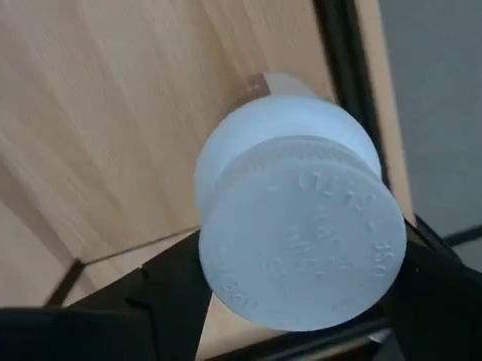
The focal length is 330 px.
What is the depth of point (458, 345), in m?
0.065
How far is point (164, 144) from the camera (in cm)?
22.3
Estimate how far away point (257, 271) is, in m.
0.083
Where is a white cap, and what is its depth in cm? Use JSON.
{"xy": [303, 231], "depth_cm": 7.9}
